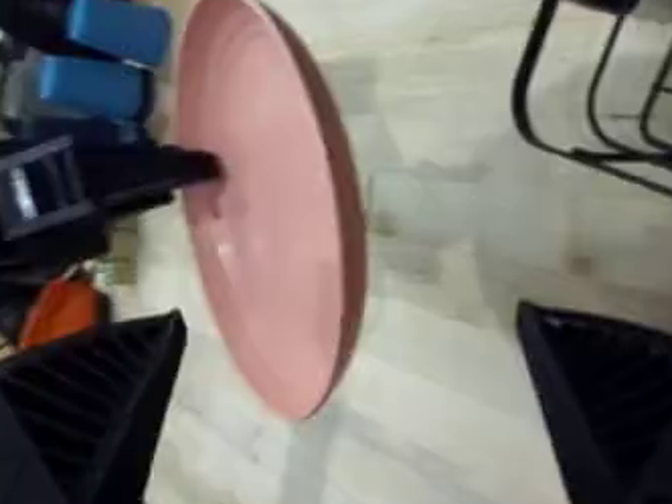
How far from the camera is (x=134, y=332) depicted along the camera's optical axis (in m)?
0.175

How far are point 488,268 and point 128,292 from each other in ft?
2.002

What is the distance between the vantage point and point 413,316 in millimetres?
531

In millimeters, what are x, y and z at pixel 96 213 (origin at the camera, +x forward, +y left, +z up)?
(377, 122, 20)

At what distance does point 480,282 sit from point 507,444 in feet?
0.338

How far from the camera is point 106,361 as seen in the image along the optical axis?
168mm

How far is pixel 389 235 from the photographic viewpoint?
22.01 inches

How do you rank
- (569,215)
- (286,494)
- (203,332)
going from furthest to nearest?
(203,332) → (286,494) → (569,215)

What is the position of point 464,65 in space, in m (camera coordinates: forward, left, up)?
(0.506, -0.088, 0.128)

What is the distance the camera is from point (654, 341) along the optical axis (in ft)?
0.594

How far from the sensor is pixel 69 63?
0.890 metres

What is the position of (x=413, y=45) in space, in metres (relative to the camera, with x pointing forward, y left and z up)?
(0.549, -0.058, 0.153)

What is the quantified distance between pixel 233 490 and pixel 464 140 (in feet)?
1.381

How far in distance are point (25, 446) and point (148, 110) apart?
0.855 meters

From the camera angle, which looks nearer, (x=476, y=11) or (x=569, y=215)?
(x=569, y=215)

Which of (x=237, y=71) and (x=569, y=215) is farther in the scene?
(x=569, y=215)

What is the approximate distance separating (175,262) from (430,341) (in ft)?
1.394

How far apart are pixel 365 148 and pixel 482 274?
6.35 inches

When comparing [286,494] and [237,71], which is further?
[286,494]

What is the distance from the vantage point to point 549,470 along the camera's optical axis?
43.1 cm

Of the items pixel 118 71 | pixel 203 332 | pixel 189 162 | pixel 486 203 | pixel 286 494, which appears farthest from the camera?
pixel 118 71

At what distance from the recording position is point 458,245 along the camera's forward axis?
0.501 meters

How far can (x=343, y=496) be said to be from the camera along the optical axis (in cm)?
58.5
